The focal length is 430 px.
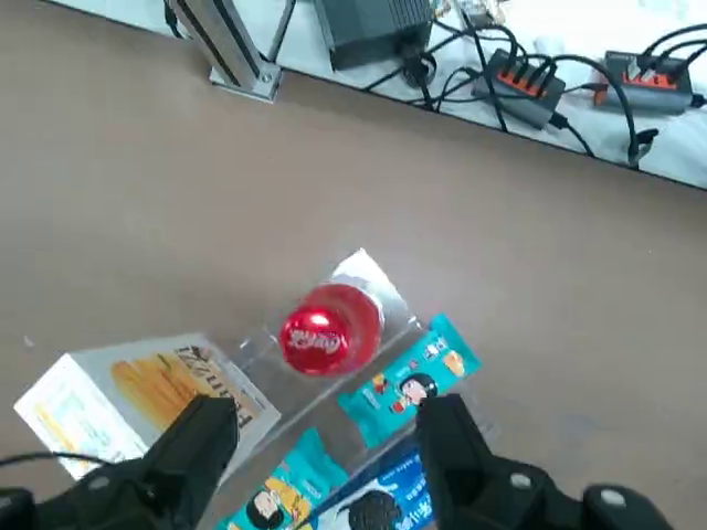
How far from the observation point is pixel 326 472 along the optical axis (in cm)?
36.8

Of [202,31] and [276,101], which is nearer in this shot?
[202,31]

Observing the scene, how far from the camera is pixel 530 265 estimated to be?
492 millimetres

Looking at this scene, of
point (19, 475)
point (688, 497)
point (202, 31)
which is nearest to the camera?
point (202, 31)

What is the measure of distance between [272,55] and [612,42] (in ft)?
1.353

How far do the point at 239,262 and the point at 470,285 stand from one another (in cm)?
27.3

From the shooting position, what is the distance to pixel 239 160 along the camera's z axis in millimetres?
518

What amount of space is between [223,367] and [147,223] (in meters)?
0.278

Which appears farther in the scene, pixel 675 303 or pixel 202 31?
pixel 675 303

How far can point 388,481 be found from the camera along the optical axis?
1.316 feet

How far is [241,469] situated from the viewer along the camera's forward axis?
1.615ft

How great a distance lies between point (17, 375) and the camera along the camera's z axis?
51.5cm

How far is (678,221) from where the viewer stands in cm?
48.7

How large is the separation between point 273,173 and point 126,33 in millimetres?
266

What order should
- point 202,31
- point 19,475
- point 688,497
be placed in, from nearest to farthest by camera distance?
point 202,31, point 688,497, point 19,475

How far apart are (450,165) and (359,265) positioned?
22.3 centimetres

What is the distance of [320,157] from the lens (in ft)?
1.684

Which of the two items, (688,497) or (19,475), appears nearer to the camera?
(688,497)

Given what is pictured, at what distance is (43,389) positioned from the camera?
19.8cm

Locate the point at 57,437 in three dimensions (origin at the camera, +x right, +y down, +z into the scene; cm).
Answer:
(-13.8, 7.8, 19.6)

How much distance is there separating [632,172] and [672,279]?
0.430 feet

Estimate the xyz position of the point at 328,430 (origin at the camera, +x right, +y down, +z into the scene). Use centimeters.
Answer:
(-2.9, 16.6, 44.0)

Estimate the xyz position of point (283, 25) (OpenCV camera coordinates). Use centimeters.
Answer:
(-9.3, -30.7, 53.4)
